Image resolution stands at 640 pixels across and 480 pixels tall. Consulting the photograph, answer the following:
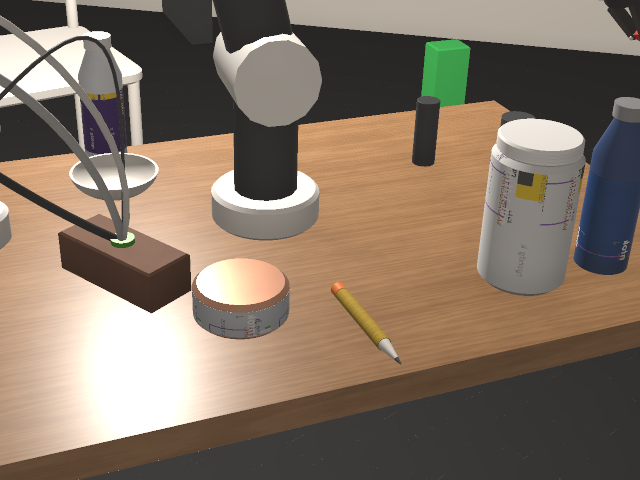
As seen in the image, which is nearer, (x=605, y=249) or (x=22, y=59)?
(x=605, y=249)

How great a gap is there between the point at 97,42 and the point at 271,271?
0.249 meters

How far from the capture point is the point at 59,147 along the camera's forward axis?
302.7 cm

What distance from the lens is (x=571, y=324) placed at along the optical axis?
34.29 inches

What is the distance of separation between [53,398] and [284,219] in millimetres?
311

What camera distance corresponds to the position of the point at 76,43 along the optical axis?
8.112 feet

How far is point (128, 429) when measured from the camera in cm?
73.0

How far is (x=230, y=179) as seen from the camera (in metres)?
1.027

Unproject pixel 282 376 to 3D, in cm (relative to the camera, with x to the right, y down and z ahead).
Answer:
(-3.0, 11.0, 79.2)

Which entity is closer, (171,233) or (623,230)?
(623,230)

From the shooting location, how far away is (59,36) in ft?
8.258

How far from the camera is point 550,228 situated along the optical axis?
2.855ft

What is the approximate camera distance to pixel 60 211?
868 mm

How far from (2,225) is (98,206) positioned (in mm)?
121

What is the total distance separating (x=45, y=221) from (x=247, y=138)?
0.231 metres

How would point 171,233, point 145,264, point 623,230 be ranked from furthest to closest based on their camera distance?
point 171,233 > point 623,230 > point 145,264

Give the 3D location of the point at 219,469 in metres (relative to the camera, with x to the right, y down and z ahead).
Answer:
(-0.185, 0.422, 1.801)
